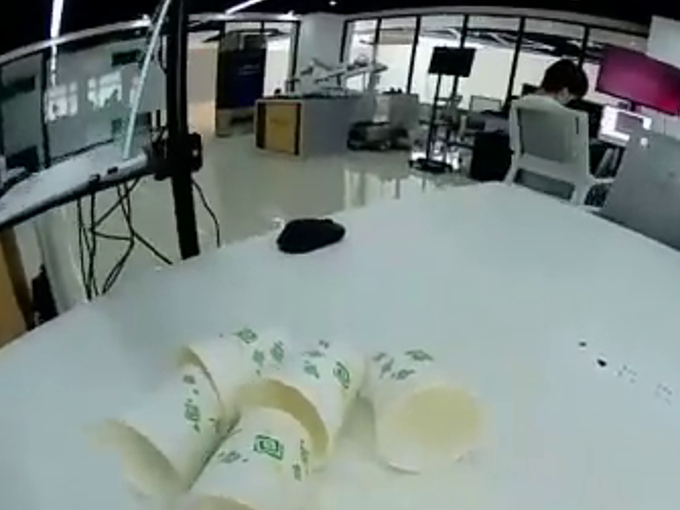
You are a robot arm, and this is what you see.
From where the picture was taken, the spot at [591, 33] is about 3.50 m away.
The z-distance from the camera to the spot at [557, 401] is 0.32 m.
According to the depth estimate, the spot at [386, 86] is 5.35 m from the camera.
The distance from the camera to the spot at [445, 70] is 3.55 m.
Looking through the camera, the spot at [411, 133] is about 5.01 m away.
